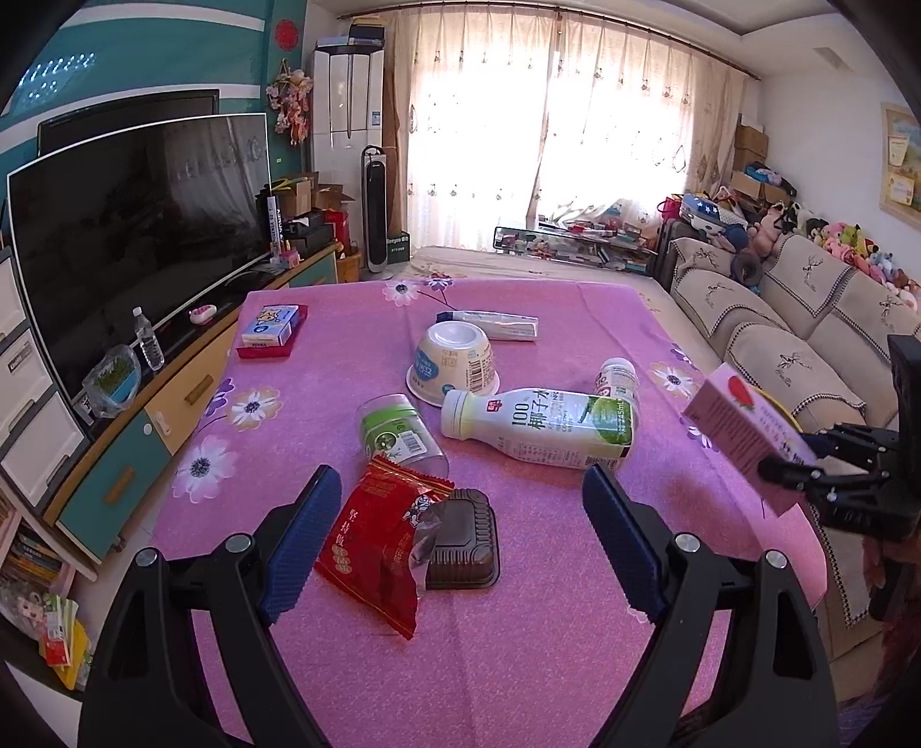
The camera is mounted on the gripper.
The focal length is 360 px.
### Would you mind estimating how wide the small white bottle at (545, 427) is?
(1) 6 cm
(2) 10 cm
(1) 6 cm

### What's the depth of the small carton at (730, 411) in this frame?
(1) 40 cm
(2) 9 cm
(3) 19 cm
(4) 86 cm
(3) 19 cm

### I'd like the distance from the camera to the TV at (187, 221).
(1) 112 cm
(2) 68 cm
(1) 112 cm

